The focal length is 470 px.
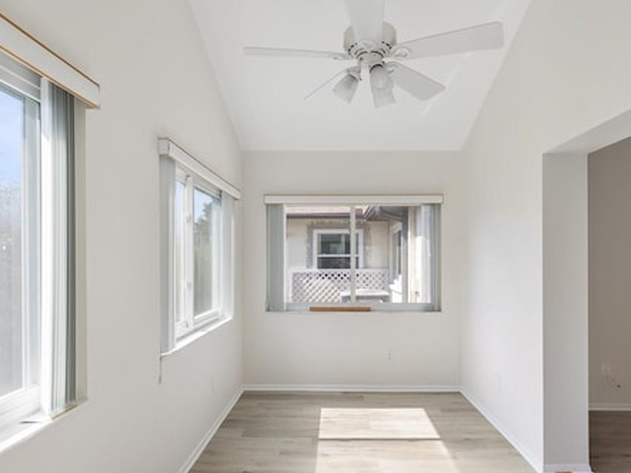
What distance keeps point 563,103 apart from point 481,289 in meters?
1.85

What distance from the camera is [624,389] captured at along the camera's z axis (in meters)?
4.00

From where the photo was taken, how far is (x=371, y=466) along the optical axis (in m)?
2.94

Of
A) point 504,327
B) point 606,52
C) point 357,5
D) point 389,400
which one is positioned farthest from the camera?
point 389,400

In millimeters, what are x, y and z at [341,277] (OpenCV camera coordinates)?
(280, 449, 4974)

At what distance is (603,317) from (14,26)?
4.45m

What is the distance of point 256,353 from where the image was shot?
4725 millimetres

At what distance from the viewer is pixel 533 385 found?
9.88 ft

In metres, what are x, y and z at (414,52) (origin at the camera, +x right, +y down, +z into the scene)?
(0.45, -0.83, 2.16)

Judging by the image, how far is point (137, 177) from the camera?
2268 millimetres

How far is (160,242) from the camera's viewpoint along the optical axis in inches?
101

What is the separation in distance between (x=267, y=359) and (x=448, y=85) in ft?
10.0

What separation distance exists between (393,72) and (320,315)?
287cm

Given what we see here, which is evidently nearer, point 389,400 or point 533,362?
point 533,362

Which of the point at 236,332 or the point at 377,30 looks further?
the point at 236,332

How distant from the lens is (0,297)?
58.1 inches

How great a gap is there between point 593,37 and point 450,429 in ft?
9.20

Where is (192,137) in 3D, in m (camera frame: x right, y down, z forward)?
(-0.81, -0.64, 3.11)

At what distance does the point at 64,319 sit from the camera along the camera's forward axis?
1.68 meters

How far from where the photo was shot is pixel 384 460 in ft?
9.96

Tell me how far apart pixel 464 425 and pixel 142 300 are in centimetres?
276

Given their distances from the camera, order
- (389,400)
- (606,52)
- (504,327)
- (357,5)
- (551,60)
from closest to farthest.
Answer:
(357,5) → (606,52) → (551,60) → (504,327) → (389,400)

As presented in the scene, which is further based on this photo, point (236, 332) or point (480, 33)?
point (236, 332)
